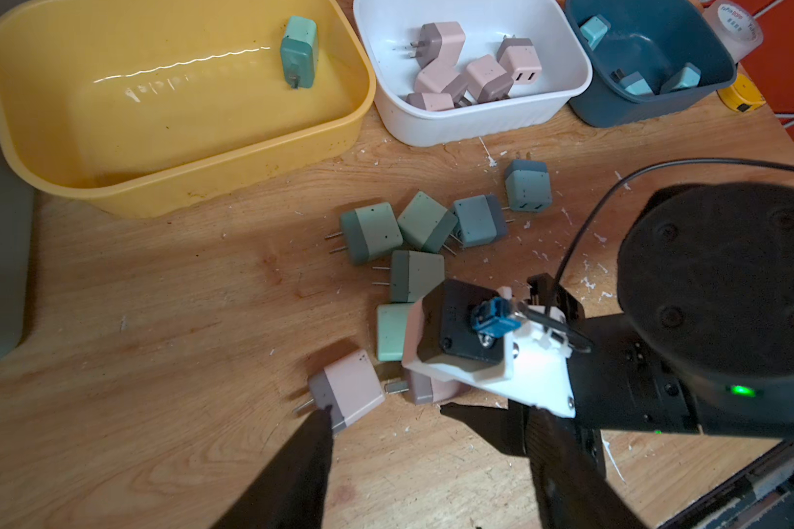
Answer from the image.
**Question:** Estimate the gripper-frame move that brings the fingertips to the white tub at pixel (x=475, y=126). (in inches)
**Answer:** right by 2.0 in / up by 1.2 in / forward by 11.3 in

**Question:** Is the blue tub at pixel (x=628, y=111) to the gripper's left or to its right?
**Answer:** right

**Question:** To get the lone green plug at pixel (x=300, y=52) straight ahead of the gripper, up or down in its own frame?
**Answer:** up

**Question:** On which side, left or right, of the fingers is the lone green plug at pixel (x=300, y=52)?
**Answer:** left

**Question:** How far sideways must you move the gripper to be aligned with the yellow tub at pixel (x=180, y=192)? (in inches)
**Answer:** left by 7.2 in

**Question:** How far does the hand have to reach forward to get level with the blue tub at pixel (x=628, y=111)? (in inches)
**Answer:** 13.3 in

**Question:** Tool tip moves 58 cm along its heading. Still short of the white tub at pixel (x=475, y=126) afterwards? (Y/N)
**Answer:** N

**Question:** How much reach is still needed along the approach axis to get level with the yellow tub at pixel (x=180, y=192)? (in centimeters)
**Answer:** 17.1 cm

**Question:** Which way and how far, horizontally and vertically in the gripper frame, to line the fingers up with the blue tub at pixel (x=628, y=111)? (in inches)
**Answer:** right by 9.2 in / up by 1.5 in

